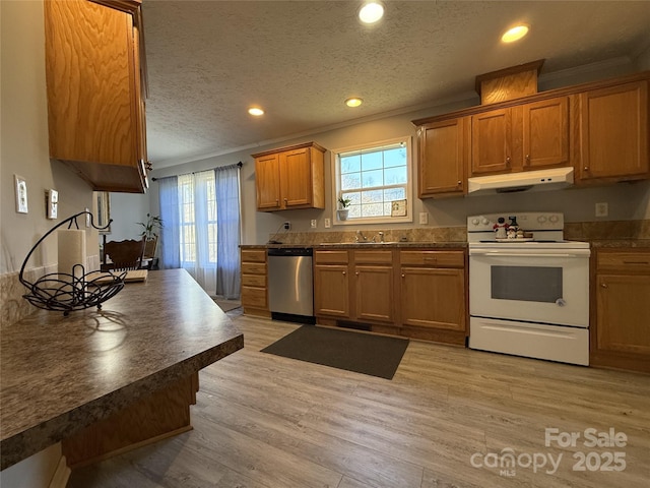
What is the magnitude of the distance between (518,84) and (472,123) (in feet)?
1.46

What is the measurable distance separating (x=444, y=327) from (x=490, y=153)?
1610 mm

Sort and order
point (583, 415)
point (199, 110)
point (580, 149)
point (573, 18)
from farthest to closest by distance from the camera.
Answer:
point (199, 110), point (580, 149), point (573, 18), point (583, 415)

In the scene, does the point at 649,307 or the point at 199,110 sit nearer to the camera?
the point at 649,307

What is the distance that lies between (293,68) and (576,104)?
7.45 feet

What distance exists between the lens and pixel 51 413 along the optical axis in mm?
339

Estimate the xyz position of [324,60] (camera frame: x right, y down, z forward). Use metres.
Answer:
(0.00, -1.46, 2.20)

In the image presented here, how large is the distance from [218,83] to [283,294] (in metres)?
2.25

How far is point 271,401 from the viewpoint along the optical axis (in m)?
1.69

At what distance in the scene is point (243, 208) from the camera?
14.1 feet

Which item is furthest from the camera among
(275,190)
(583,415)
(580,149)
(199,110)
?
(275,190)

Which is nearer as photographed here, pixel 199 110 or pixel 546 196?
pixel 546 196

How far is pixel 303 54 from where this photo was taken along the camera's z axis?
212cm

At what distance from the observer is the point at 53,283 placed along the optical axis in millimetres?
939

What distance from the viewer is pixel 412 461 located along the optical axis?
1229 mm

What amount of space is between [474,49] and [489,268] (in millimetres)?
1714

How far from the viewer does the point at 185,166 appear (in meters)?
4.83

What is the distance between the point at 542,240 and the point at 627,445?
5.39 feet

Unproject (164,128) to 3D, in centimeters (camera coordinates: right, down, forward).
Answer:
(-203, -145, 347)

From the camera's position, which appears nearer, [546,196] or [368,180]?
[546,196]

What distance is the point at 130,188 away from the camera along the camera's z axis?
182 centimetres

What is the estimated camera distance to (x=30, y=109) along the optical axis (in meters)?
0.88

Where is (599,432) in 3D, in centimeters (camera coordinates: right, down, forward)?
(137, 94, 138)
